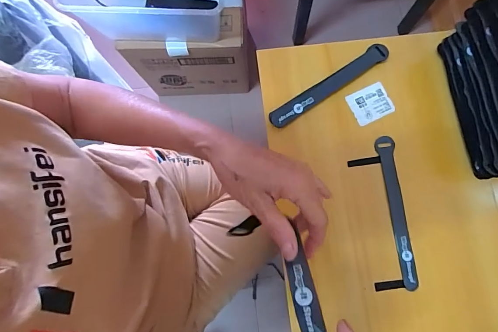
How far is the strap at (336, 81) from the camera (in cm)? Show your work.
Edge pixels: (270, 123), (386, 47)
Actual span ≈ 19.8 cm
Apparent span = √((386 - 270)² + (123 - 47)²) = 139 px
Focal length ≈ 320 px
Distance from the camera = focal length · actual span / apparent span = 320 · 19.8 / 139 = 45.6 cm
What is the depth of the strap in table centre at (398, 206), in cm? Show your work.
Edge pixels: (386, 136), (407, 290)
Actual span ≈ 20.8 cm
Apparent span = √((407 - 386)² + (290 - 136)²) = 155 px
Distance from the camera = focal length · actual span / apparent span = 320 · 20.8 / 155 = 42.9 cm
